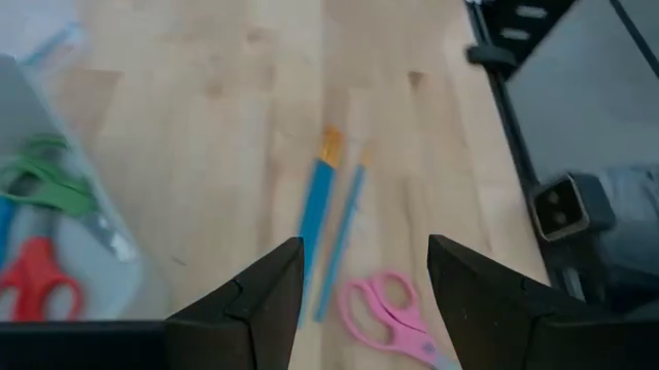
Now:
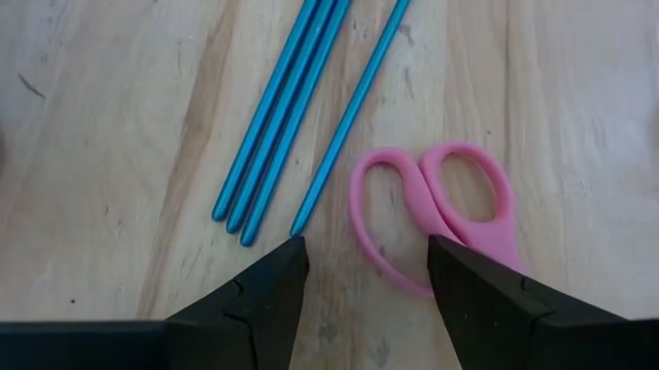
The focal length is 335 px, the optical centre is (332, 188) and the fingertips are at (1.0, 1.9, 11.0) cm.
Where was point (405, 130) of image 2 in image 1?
[363, 261]
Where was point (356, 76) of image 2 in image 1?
[335, 232]
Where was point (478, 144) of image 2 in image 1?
[399, 269]
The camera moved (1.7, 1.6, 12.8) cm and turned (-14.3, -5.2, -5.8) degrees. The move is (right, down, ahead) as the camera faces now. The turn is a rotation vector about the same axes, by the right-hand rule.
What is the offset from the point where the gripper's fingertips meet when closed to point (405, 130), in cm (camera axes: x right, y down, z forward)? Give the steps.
Same point in image 1: (363, 261)
Lens distortion: small
Without the rotation = (363, 261) rotated by (14.3, 5.2, 5.8) degrees = (390, 181)
Parallax in y = 181 - 130 = 51 px
Pixels from centre = 181 - 188 = -7 px
Depth = (focal length * move down - pixels from centre * move ahead) / parallax = (335 * 1.6 - (-7) * 12.8) / 51 = (536 - (-89.6)) / 51 = 625.6 / 51 = 12.3 cm
Right of the camera = (x - centre x) * depth / focal length = (405 - 332) * 12.3 / 335 = 2.7 cm
Down from the camera = (y - centre y) * depth / focal length = (130 - 188) * 12.3 / 335 = -2.1 cm
From the fingertips = (right, down, depth) - fingertips = (2.7, -2.1, 12.3) - (1.0, 1.9, 11.0) = (1.7, -4.0, 1.3) cm
Between the fingers? no
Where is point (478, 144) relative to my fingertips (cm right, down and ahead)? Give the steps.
Same point in image 1: (399, 269)
Lens distortion: small
Without the rotation = (399, 269) rotated by (14.3, 5.2, 5.8) degrees = (424, 193)
Parallax in x = 424 - 478 = -54 px
Pixels from centre = 424 - 332 = 92 px
Depth = (focal length * move right - pixels from centre * move ahead) / parallax = (335 * 1.7 - 92 * 12.8) / (-54) = (569.5 - 1177.6) / (-54) = -608.1 / (-54) = 11.3 cm
Right of the camera = (x - centre x) * depth / focal length = (478 - 332) * 11.3 / 335 = 4.9 cm
Down from the camera = (y - centre y) * depth / focal length = (144 - 188) * 11.3 / 335 = -1.5 cm
From the fingertips = (right, down, depth) - fingertips = (4.9, -1.5, 11.3) - (1.0, 1.9, 11.0) = (3.9, -3.4, 0.3) cm
Between the fingers? no
